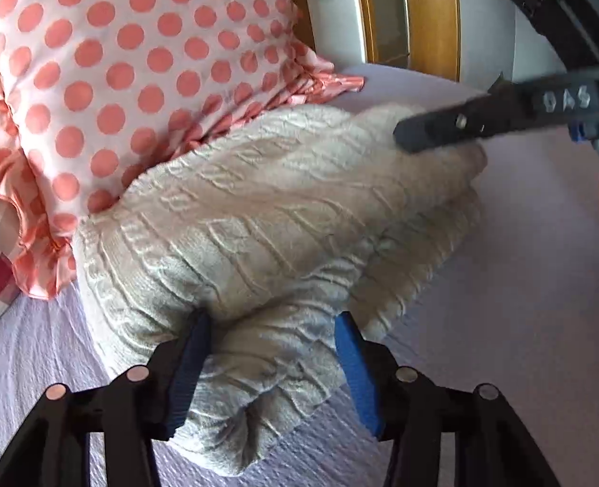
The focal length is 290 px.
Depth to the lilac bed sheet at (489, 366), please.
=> 12 cm
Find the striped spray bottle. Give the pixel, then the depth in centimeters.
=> Striped spray bottle not found
